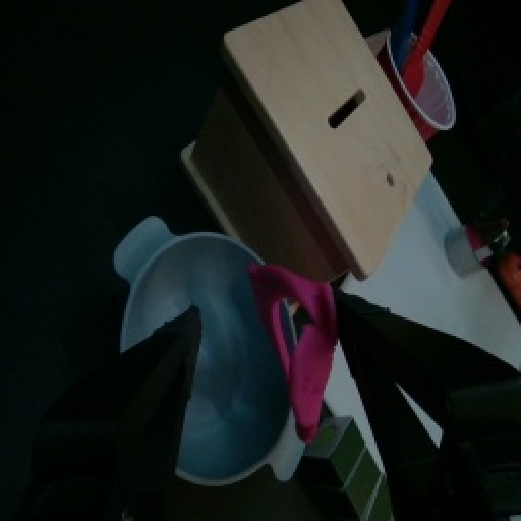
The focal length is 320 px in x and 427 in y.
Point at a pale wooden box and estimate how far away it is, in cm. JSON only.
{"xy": [308, 155], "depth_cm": 23.9}
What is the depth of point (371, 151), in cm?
27.5
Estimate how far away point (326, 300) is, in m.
0.122
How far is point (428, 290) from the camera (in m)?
0.439
